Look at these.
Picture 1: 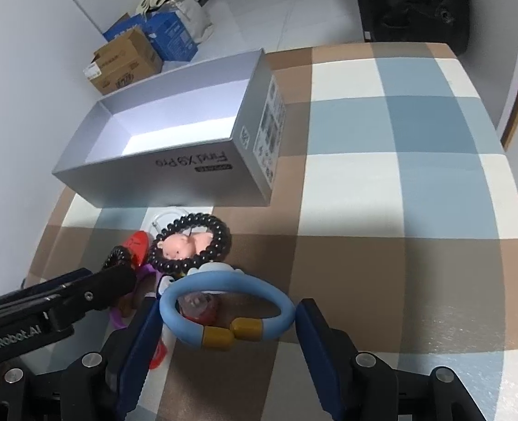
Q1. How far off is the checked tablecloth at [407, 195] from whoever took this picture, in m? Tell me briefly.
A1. 0.157 m from the camera.

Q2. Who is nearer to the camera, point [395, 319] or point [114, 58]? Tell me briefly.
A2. Closer: point [395, 319]

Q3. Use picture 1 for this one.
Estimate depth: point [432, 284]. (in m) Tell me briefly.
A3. The depth is 0.126 m.

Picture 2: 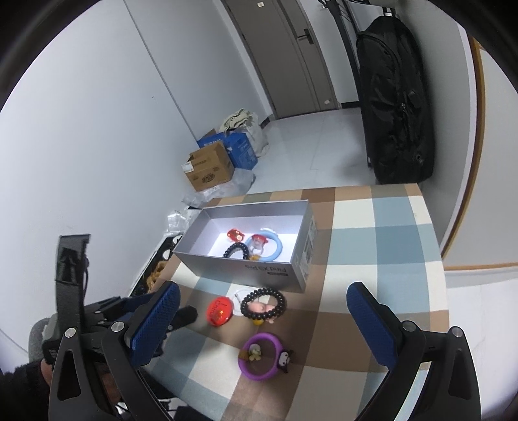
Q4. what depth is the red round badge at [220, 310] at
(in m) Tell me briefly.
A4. Depth: 0.234 m.

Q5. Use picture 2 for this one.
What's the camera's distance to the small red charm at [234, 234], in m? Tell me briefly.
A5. Its depth is about 0.322 m.

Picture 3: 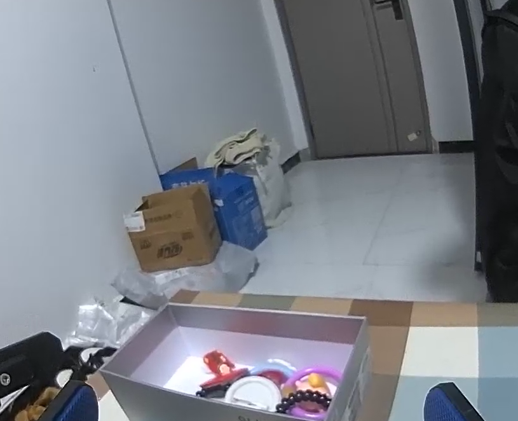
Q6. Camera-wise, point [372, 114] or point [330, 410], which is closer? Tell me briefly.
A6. I'd say point [330, 410].

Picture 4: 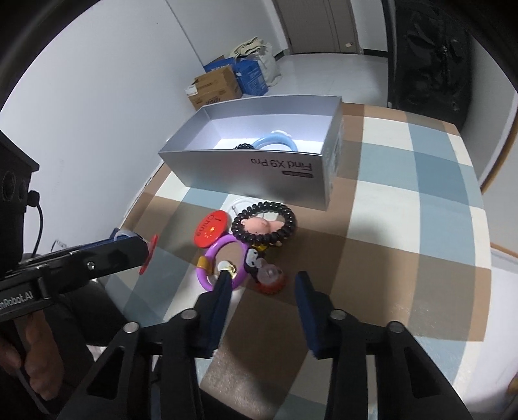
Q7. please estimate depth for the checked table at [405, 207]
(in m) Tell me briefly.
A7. It's about 0.143 m away.

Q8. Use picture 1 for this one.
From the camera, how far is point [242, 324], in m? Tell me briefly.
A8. 0.099 m, roughly.

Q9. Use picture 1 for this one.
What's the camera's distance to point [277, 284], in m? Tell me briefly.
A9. Estimated at 0.156 m.

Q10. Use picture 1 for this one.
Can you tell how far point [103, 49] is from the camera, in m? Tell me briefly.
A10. 0.960 m or so.

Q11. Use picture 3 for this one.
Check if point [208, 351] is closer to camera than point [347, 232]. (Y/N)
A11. Y

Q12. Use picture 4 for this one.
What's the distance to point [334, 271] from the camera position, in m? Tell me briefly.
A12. Around 0.139 m.

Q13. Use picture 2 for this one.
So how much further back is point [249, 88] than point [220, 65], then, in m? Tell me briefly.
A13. 0.471 m farther.

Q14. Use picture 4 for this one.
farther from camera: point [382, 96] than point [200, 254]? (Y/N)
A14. Y

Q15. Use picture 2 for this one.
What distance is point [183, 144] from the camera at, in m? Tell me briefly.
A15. The camera is 1.214 m from point [183, 144].

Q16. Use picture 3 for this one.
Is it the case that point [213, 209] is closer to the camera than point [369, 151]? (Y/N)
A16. Y

